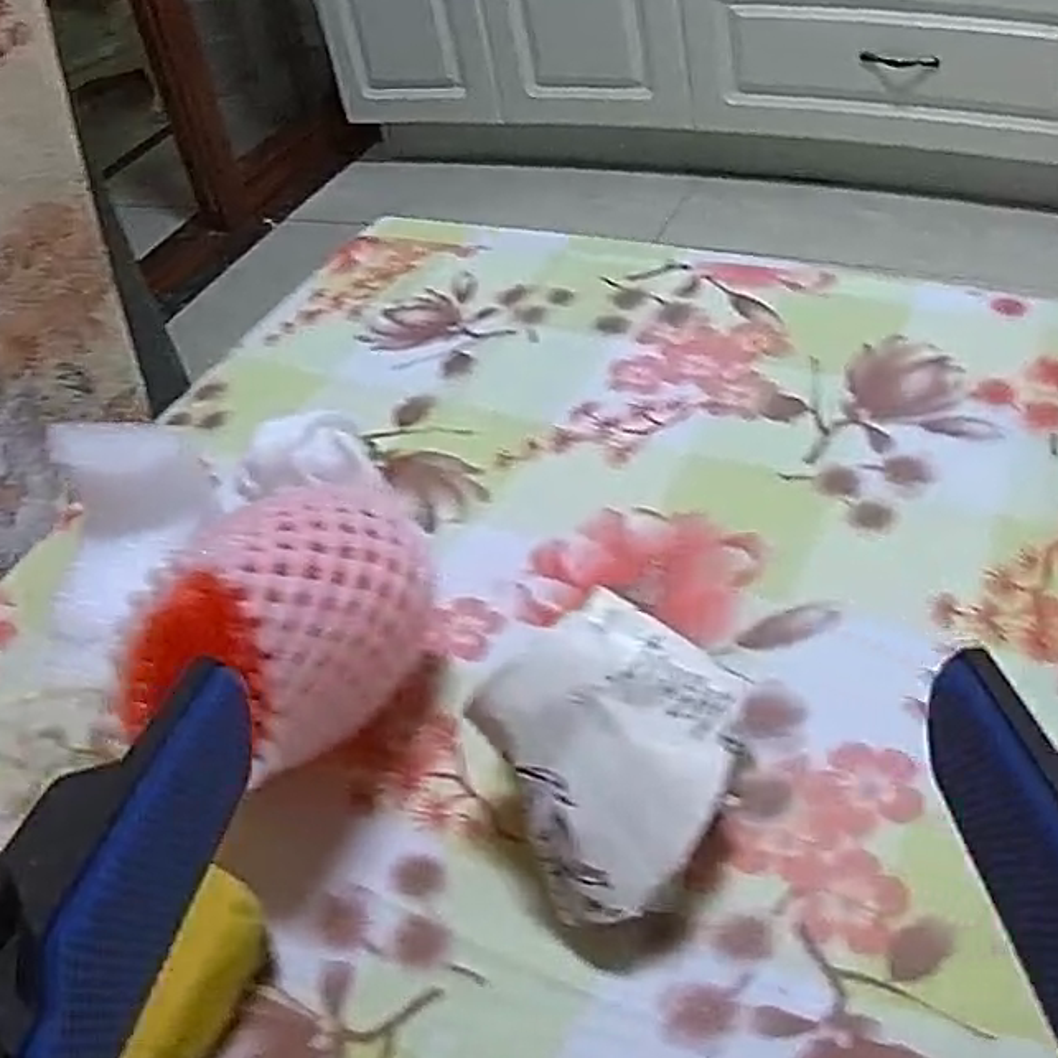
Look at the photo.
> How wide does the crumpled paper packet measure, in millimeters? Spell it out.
sixty-six millimetres
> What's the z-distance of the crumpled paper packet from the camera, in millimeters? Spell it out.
two hundred twenty-seven millimetres
